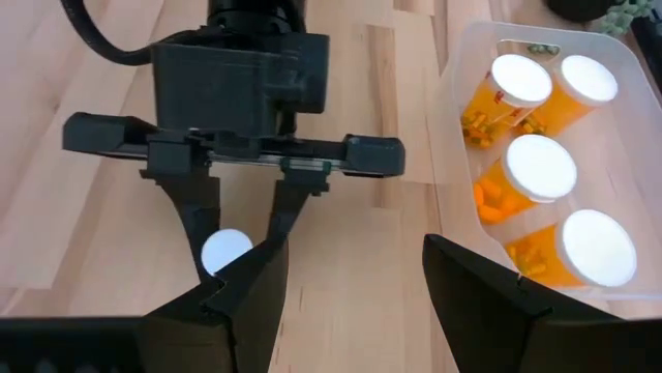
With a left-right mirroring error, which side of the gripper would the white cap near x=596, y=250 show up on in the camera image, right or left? left
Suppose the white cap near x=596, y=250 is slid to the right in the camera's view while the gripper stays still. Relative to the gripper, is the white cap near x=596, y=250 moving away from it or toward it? away from it
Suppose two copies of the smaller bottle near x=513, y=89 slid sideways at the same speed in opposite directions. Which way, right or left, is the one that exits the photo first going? right
